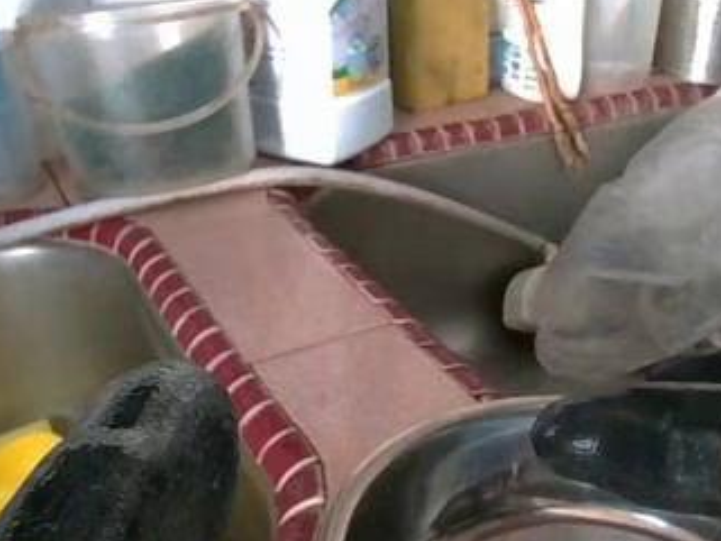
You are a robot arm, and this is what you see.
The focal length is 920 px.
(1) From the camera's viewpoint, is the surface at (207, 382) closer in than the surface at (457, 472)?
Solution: Yes
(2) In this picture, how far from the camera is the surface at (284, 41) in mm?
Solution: 516 millimeters
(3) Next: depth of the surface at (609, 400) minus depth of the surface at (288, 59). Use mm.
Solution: -290 millimeters
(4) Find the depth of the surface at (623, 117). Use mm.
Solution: 644 millimeters
